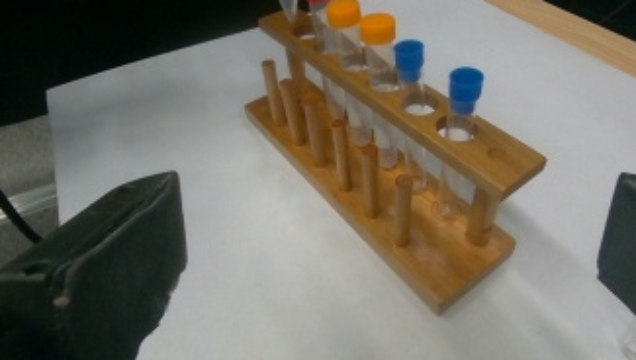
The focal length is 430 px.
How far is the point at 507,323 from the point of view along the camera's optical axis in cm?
23.7

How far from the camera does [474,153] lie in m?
0.213

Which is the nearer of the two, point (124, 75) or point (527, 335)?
point (527, 335)

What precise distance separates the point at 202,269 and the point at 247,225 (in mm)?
42

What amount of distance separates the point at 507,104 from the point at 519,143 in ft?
0.576

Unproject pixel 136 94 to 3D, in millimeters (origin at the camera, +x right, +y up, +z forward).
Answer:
(-183, 86, 439)

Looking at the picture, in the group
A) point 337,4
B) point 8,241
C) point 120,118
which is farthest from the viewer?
point 8,241

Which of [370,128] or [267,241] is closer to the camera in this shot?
[267,241]

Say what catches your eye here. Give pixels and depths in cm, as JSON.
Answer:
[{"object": "wooden tube rack", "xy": [394, 153], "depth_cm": 30.0}]

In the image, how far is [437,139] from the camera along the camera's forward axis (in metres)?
0.223

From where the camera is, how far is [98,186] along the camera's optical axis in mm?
351

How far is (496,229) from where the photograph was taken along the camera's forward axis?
10.33 inches

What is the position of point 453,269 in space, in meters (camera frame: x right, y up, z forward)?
(0.080, -0.052, 0.247)

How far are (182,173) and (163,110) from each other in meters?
0.096

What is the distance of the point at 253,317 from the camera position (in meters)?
0.258

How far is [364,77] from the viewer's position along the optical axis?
0.888ft

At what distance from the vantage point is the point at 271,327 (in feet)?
0.828

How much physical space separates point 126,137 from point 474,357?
1.090 ft
